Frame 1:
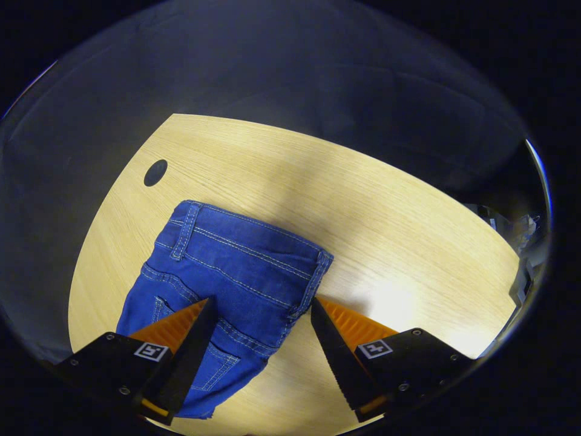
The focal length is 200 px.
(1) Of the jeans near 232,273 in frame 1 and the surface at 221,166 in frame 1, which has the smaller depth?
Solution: the jeans near 232,273 in frame 1
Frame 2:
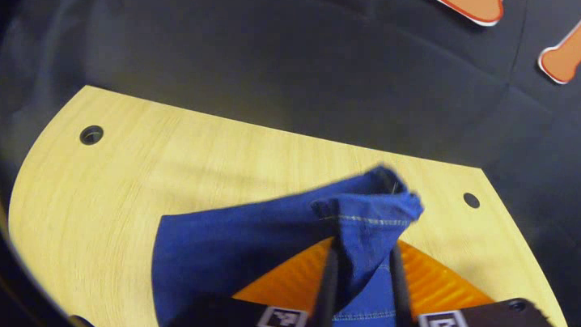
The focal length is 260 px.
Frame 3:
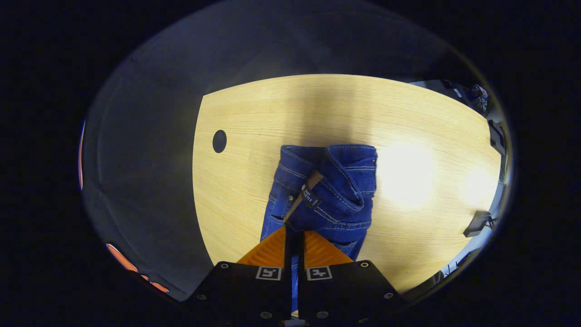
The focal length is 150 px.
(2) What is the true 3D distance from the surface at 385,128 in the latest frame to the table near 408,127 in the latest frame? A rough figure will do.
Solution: 0.03 m
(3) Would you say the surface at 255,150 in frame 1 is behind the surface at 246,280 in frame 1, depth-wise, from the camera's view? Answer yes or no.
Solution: yes
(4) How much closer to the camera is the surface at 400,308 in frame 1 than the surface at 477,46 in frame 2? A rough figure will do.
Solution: 0.17 m
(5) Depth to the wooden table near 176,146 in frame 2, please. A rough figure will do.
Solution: 0.45 m
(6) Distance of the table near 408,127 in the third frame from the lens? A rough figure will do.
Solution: 0.13 m
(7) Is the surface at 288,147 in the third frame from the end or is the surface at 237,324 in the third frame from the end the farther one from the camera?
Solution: the surface at 288,147 in the third frame from the end
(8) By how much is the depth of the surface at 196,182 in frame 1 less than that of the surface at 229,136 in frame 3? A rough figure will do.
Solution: 0.05 m
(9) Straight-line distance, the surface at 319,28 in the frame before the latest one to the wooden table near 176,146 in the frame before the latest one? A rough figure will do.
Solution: 0.34 m
